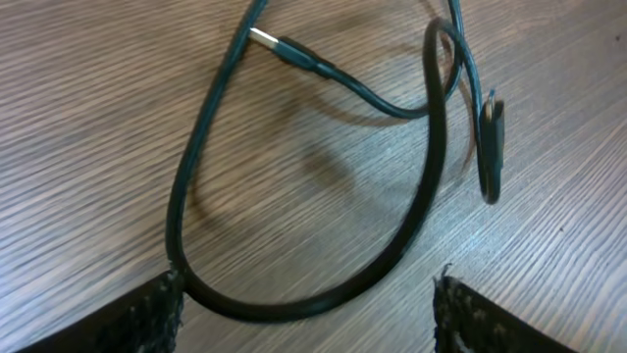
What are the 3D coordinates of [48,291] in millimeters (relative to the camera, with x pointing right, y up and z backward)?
(-94, -41, -112)

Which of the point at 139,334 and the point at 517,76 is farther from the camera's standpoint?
the point at 517,76

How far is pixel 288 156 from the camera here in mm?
155

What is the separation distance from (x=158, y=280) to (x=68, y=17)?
0.109 metres

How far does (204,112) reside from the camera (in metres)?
0.138

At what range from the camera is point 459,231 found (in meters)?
0.200

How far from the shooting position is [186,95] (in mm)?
137

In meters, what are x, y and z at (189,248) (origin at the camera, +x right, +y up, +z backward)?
(-0.052, -0.030, -0.133)

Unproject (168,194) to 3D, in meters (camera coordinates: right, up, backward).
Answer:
(-0.060, -0.007, -0.131)

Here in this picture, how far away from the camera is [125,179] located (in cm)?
12.4

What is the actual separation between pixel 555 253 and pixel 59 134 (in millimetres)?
317

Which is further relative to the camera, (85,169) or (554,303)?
(554,303)

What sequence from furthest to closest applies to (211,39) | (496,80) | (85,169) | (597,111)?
(597,111) → (496,80) → (211,39) → (85,169)

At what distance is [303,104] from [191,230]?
0.080 metres

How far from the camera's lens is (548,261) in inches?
9.36

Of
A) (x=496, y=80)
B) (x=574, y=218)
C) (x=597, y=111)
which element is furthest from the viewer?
(x=597, y=111)

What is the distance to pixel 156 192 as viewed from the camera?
12.9cm

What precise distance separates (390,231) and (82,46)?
164 mm

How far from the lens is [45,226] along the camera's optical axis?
113 millimetres

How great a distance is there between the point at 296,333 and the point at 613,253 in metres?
0.304

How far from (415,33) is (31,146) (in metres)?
0.200

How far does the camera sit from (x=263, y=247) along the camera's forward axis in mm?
146

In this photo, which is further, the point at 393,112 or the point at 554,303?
the point at 554,303
